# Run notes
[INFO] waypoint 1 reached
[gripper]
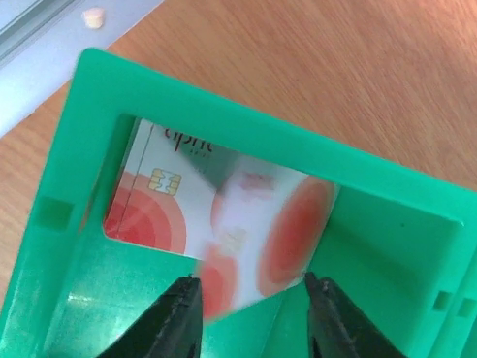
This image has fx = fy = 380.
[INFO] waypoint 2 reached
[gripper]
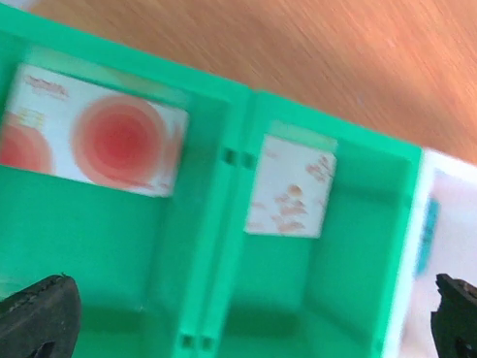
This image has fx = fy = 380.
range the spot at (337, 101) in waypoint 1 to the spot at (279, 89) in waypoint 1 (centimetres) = 2.9
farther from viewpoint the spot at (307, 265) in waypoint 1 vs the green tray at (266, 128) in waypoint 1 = spot at (307, 265) in waypoint 1
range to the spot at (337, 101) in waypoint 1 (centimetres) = 17.6
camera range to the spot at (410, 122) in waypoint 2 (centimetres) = 32.8
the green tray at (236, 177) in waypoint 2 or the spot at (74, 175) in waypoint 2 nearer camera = green tray at (236, 177) in waypoint 2
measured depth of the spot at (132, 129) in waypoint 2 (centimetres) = 22.4
